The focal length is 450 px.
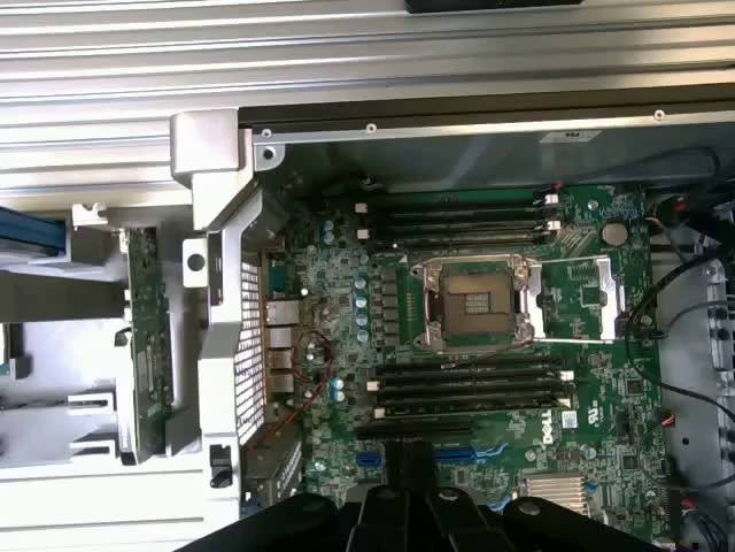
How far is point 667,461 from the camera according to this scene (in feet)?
1.153

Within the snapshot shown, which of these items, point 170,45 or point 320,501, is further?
point 170,45

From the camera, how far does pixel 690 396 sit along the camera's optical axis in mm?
365

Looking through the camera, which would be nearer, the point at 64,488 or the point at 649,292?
the point at 649,292

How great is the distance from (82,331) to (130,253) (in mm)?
127

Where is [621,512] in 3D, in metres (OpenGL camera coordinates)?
(0.200, -0.181, -0.350)

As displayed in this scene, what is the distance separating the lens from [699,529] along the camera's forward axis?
13.63 inches

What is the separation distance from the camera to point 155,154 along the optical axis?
1.275 feet

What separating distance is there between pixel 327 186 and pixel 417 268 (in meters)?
0.096

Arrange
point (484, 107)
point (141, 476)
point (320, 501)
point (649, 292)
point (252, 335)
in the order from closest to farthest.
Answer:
point (320, 501) → point (484, 107) → point (252, 335) → point (649, 292) → point (141, 476)

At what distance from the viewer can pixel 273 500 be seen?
248 mm

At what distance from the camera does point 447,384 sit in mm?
353

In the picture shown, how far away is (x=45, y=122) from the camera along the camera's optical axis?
39.2 cm

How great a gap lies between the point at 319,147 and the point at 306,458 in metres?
0.244

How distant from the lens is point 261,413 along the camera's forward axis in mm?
313

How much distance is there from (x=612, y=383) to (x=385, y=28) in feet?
1.160

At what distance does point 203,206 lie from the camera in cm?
21.6

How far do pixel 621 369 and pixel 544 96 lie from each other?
0.242 metres

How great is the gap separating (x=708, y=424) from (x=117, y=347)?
45.5 centimetres

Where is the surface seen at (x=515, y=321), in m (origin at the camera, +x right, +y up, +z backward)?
(0.117, -0.031, -0.355)

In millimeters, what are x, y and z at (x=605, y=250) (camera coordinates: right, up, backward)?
(192, 25, -360)

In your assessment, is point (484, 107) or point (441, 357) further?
point (441, 357)

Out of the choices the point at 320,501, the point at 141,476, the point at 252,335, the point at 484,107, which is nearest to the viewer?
the point at 320,501
